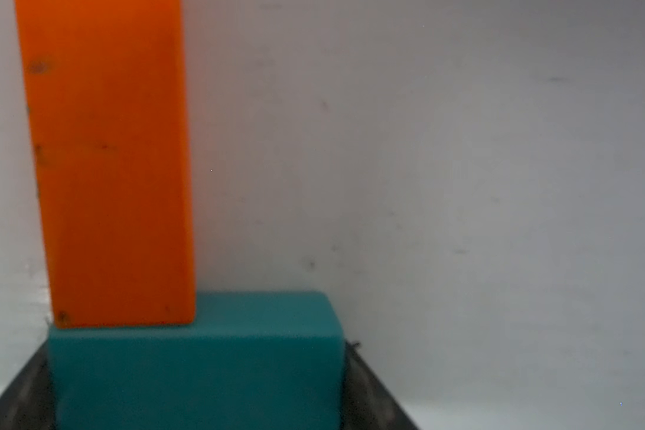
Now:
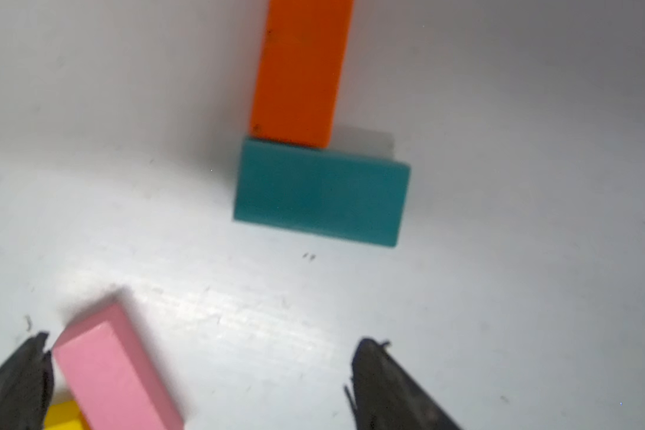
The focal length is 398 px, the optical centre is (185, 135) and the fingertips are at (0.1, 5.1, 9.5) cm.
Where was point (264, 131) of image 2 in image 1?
[78, 319]
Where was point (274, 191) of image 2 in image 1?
[120, 413]
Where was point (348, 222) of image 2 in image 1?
out of view
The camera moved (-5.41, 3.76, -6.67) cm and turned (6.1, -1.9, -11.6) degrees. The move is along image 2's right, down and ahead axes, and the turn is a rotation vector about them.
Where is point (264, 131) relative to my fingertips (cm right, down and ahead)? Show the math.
In image 1: (78, 319)
Lens distortion: small
With the camera's turn undone = (78, 319) rotated by (-6.1, 1.9, 11.6) degrees = (46, 345)
Shift in x = 46 - 264 = -218 px
Pixels from centre = 46 - 185 = -139 px
Depth = (focal length * move right - pixels from centre * move ahead) / shift = (398 * (-5.41) - (-139) * (-6.67)) / (-218) = (-2153.18 - 927.13) / (-218) = -3080.31 / (-218) = 14.1 cm
Right of the camera = (x - centre x) * depth / focal length = (264 - 185) * 14.1 / 398 = 2.8 cm
Down from the camera = (y - centre y) * depth / focal length = (131 - 135) * 14.1 / 398 = -0.1 cm
From the fingertips = (right, down, depth) - fingertips = (2.8, -0.1, 14.1) - (0.1, 5.1, 9.5) = (2.7, -5.2, 4.6) cm
Would the fingertips close on that exact spot? no
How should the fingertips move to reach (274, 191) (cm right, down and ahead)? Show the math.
In image 1: (120, 413)
Lens distortion: small
With the camera's turn undone = (120, 413) rotated by (-6.1, 1.9, 11.6) degrees = (65, 459)
Shift in y = 459 - 191 = 268 px
Pixels from centre = 459 - 135 = 324 px
Depth = (focal length * move down - pixels from centre * move ahead) / shift = (398 * 3.76 - 324 * (-6.67)) / 268 = (1496.48 - (-2161.08)) / 268 = 3657.56 / 268 = 13.6 cm
Right of the camera = (x - centre x) * depth / focal length = (274 - 185) * 13.6 / 398 = 3.0 cm
Down from the camera = (y - centre y) * depth / focal length = (191 - 135) * 13.6 / 398 = 1.9 cm
From the fingertips = (right, down, depth) - fingertips = (3.0, 1.9, 13.6) - (0.1, 5.1, 9.5) = (2.9, -3.2, 4.1) cm
Would the fingertips close on that exact spot? no
